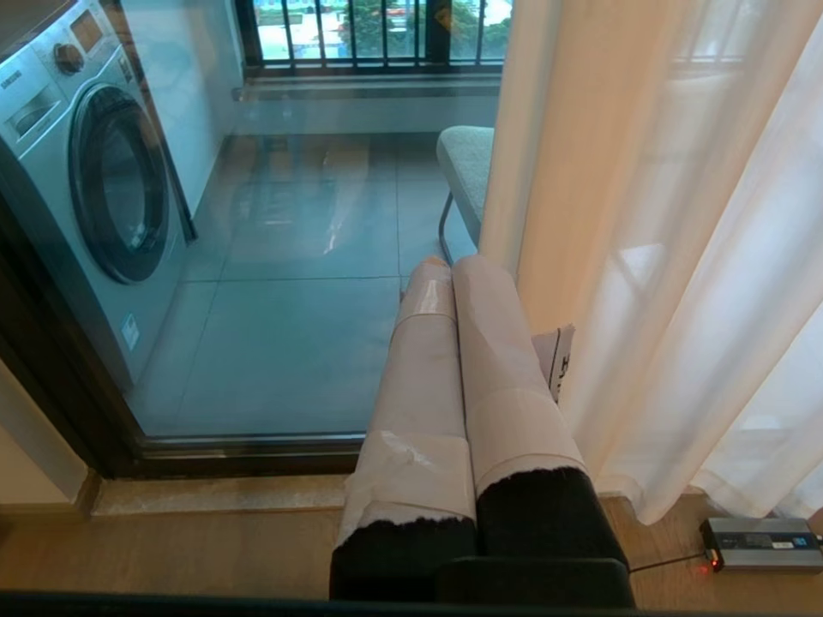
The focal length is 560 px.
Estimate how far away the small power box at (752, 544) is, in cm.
113.9
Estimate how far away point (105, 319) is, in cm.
100.6
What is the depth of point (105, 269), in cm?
91.3
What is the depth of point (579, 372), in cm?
86.6
